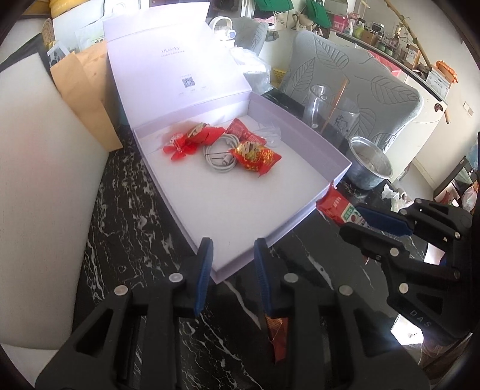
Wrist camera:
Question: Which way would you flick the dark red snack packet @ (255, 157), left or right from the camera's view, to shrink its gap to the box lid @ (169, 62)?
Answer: left

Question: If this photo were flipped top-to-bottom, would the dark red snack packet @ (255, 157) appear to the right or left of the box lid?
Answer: right

